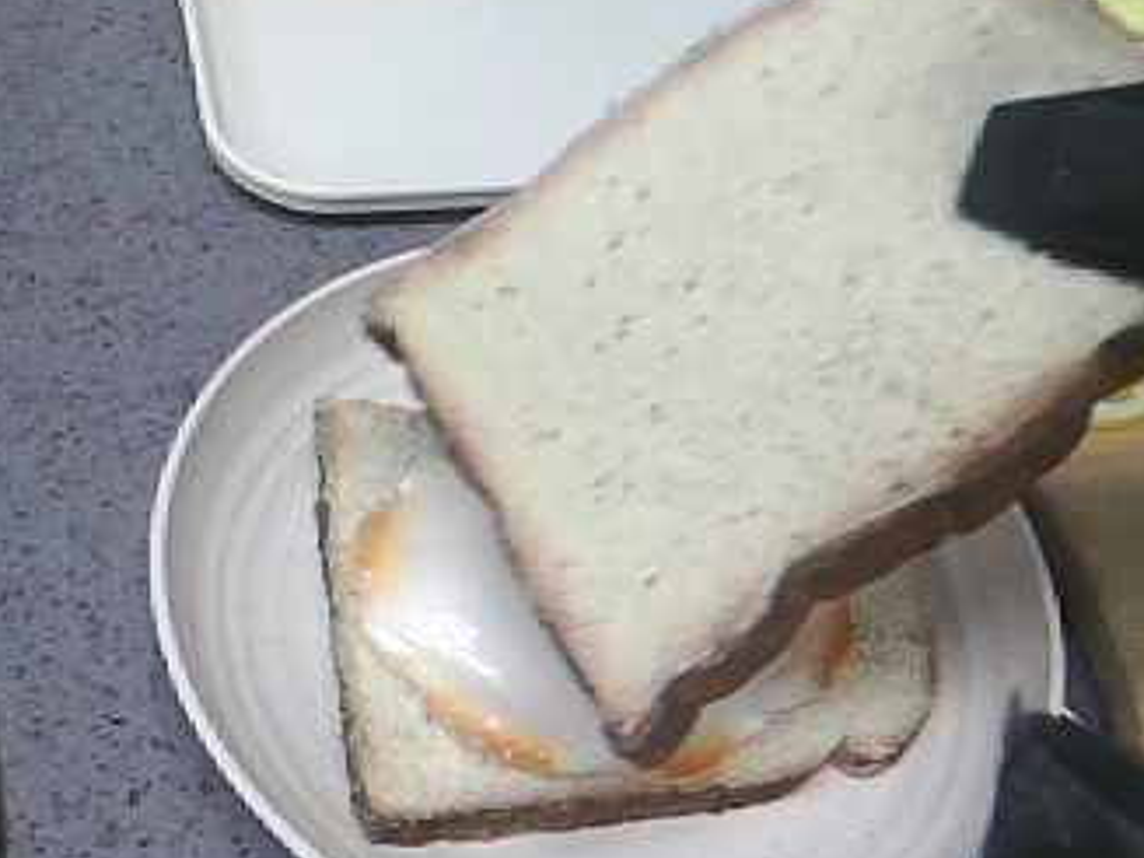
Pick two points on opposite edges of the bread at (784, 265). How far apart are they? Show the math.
Actual span ≈ 9.9 cm
Edge pixels: (651, 81), (972, 523)
Span in the image = √((972 − 651)² + (523 − 81)²) = 546 px
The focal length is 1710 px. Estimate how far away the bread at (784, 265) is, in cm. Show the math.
Distance = focal length × actual span / span in the image = 1710 × 9.9 / 546 = 31.0 cm
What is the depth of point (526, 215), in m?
0.311
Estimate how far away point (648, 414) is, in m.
0.290
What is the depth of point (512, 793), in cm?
34.2
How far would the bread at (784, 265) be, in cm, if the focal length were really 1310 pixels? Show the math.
Distance = focal length × actual span / span in the image = 1310 × 9.9 / 546 = 23.8 cm
